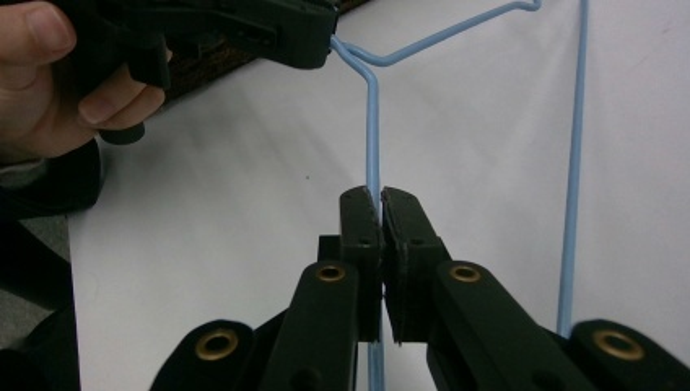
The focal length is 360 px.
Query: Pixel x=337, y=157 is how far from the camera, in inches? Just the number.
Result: 8.8
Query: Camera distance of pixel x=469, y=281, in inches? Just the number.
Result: 2.7
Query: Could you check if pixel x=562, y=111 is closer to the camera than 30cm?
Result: Yep
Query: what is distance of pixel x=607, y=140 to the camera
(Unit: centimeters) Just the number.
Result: 19.3
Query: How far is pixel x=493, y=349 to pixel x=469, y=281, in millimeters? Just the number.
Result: 18
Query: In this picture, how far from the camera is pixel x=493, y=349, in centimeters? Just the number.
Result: 5.0
